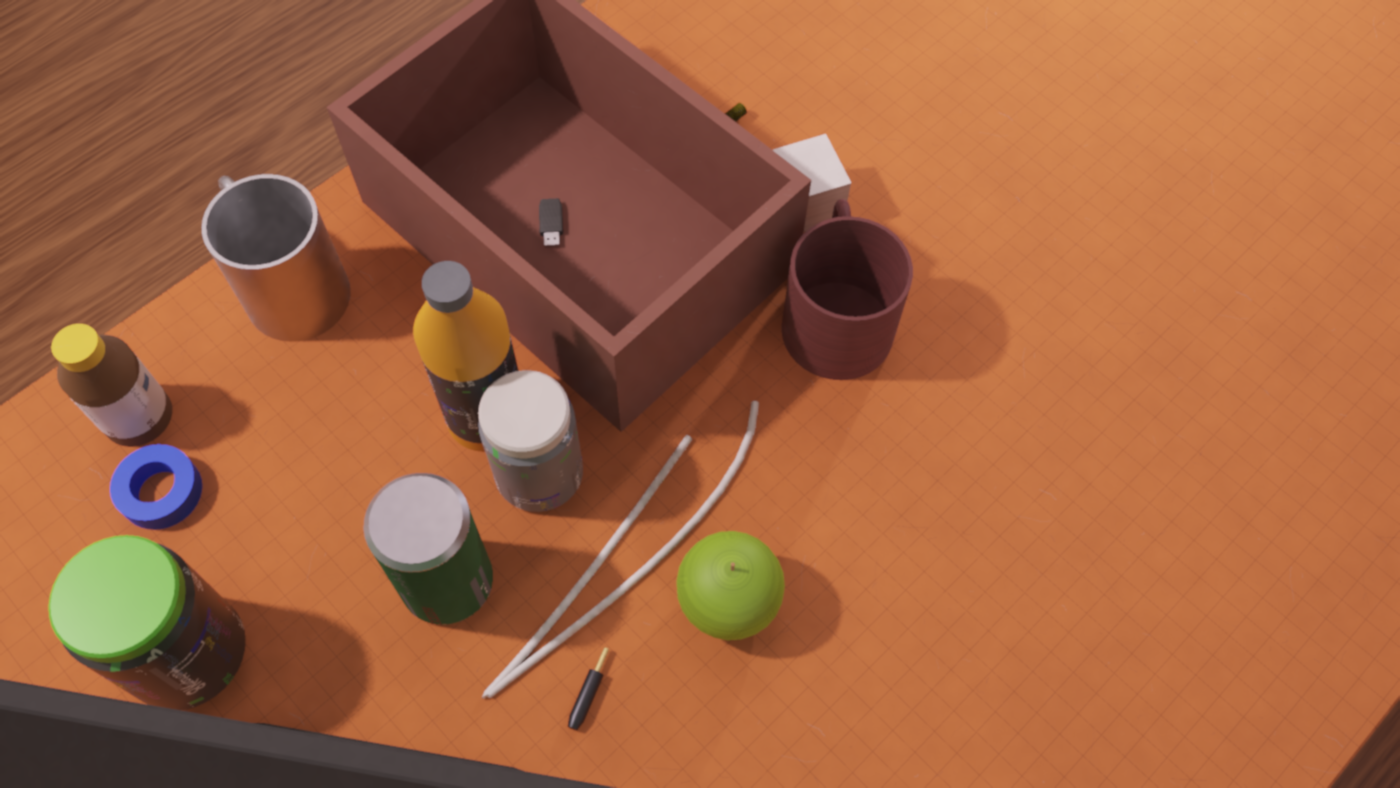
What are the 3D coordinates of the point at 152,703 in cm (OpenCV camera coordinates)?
(-35.9, 20.3, 84.0)

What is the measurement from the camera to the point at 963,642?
892 mm

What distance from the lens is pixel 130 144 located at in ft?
6.738

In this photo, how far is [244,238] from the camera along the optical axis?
3.194ft

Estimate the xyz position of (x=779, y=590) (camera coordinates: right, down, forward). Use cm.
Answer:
(5.3, 13.1, 85.6)

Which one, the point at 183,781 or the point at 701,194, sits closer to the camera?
the point at 183,781

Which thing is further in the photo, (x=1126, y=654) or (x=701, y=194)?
(x=701, y=194)

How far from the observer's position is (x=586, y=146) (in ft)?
3.527

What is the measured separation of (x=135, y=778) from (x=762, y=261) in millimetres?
602

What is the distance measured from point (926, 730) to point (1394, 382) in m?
0.468

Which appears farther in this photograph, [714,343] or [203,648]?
[714,343]

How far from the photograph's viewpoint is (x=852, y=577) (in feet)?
2.993

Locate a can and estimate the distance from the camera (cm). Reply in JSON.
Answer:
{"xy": [429, 547], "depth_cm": 78.9}

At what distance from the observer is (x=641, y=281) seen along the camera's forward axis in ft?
3.335

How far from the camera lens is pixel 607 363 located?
873 millimetres

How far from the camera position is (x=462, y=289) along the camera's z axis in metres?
0.793

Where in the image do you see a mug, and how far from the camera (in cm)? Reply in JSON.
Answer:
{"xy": [268, 235], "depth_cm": 99.1}

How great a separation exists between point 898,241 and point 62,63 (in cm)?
175.0

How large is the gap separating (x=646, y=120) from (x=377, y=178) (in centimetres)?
21.4
